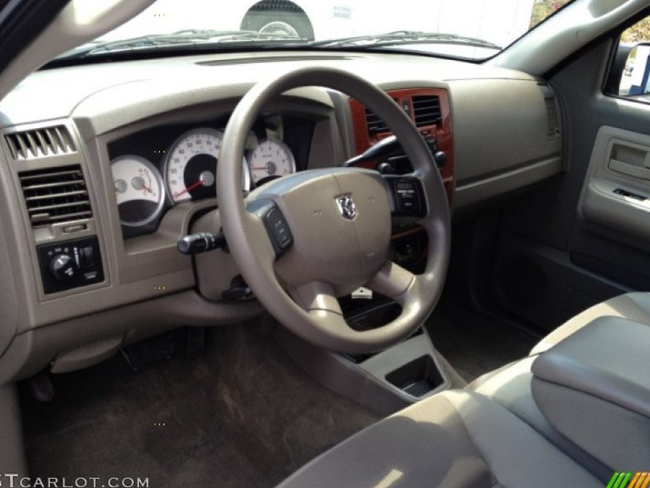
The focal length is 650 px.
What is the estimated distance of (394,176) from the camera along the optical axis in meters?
1.42

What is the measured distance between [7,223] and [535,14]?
6.56 ft

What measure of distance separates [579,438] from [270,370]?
1110 millimetres

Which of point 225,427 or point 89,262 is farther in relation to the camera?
point 225,427

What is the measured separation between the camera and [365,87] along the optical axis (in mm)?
1355

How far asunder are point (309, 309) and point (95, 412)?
3.24 feet

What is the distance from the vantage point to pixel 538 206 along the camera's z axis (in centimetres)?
252

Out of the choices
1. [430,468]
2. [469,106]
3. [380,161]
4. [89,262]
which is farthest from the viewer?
[469,106]

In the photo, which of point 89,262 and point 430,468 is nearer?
point 430,468

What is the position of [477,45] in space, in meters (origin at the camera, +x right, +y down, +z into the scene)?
(0.60, -0.78, 2.55)

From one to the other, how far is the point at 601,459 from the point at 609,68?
64.0 inches

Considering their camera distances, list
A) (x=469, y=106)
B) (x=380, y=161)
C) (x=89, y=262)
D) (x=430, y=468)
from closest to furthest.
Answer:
1. (x=430, y=468)
2. (x=89, y=262)
3. (x=380, y=161)
4. (x=469, y=106)

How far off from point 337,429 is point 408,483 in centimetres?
89

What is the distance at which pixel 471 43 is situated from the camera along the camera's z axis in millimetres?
2544

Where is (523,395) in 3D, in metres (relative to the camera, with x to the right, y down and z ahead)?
(0.40, 0.31, 1.31)

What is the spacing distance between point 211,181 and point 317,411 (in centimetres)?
83

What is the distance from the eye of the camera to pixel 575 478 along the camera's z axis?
1.11 m

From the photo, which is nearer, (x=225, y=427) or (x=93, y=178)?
(x=93, y=178)

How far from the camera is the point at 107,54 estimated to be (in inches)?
67.8

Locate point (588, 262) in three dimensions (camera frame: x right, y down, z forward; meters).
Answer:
(0.96, 0.07, 2.36)

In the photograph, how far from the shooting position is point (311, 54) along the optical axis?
217 centimetres

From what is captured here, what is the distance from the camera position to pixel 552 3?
7.62ft

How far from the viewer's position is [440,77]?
2.06 metres
